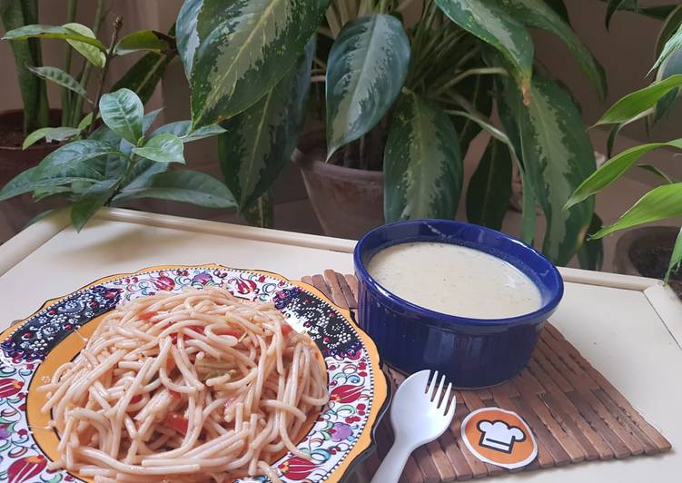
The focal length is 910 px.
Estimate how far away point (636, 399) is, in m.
0.60
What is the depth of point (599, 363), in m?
0.63
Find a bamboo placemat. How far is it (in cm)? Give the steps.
Location: (537, 398)
Edge pixels: (302, 280), (667, 441)
Size in pixels = √((667 - 302)² + (441 - 280)²) = 399 px
Real size ≈ 25.2 cm
Depth = focal length · real size / size in pixels = 910 · 25.2 / 399 = 57.5 cm
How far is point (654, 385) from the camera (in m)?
0.61
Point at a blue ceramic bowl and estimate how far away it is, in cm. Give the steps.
Location: (452, 332)
Edge pixels: (360, 289), (541, 327)
Size in pixels = √((541 - 360)² + (327 - 289)²) = 185 px
Real size ≈ 11.9 cm
Depth = focal length · real size / size in pixels = 910 · 11.9 / 185 = 58.5 cm
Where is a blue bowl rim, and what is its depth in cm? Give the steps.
Location: (457, 318)
Edge pixels: (353, 258), (558, 301)
Size in pixels = √((558 - 353)² + (301 - 258)²) = 209 px
Real size ≈ 13.1 cm
Depth = focal length · real size / size in pixels = 910 · 13.1 / 209 = 57.0 cm
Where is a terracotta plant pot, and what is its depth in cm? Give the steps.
Location: (340, 192)
Edge pixels: (299, 144), (371, 228)
Size in pixels = √((371 - 299)² + (228 - 144)²) = 111 px
Real size ≈ 11.2 cm
Depth = focal length · real size / size in pixels = 910 · 11.2 / 111 = 91.8 cm
